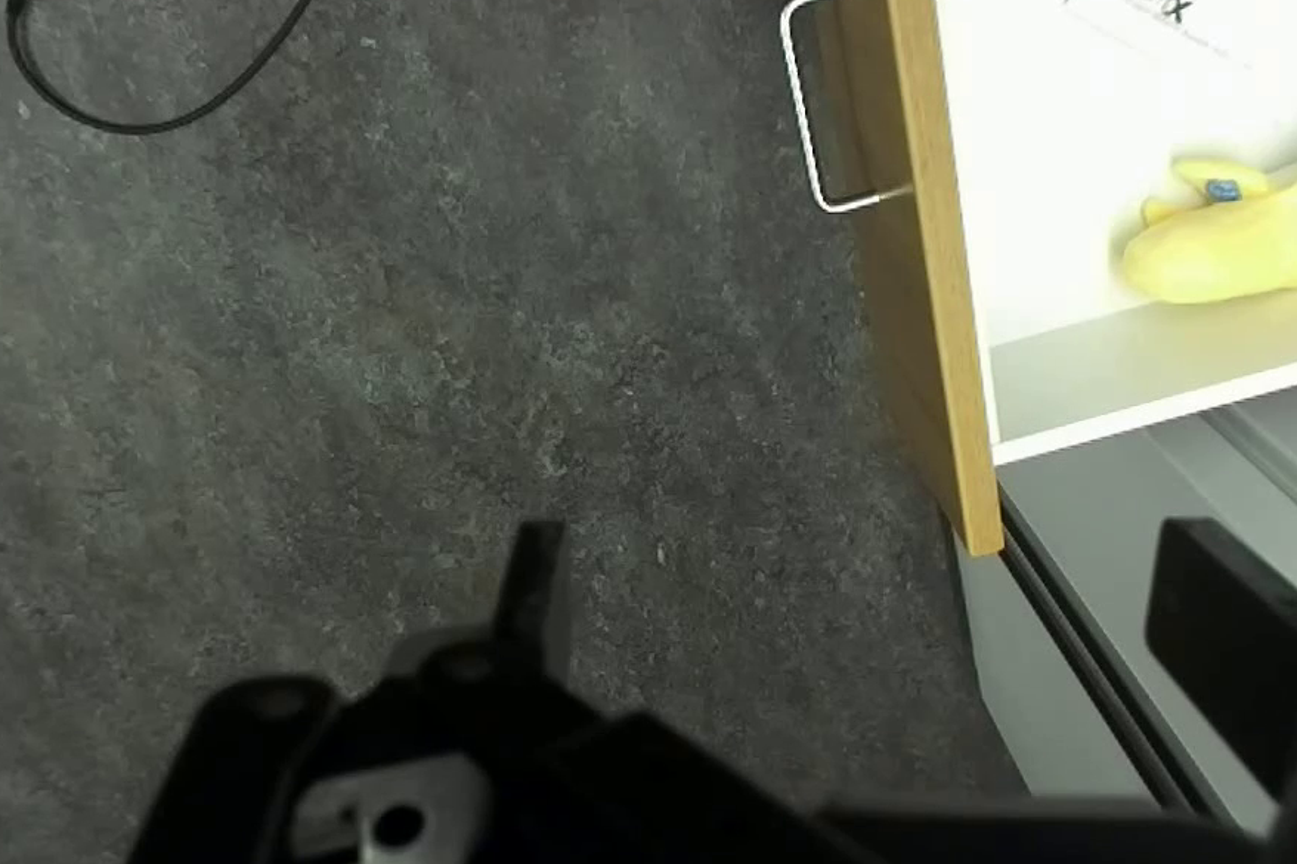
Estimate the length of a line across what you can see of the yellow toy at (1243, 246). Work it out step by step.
True span ≈ 7.1 cm
Endpoints: (1233, 162), (1250, 295)
Span in the image = sqrt((1250 - 1233)^2 + (295 - 162)^2) = 134 px
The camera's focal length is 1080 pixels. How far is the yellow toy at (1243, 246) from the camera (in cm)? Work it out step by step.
Distance from the camera = focal length * true span / span in the image = 1080 * 7.1 / 134 = 57.2 cm
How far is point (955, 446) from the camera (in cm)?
52.1
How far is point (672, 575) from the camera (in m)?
1.686
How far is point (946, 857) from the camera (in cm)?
9.0
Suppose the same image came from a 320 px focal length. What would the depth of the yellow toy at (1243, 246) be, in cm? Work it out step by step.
Distance from the camera = focal length * true span / span in the image = 320 * 7.1 / 134 = 17.0 cm
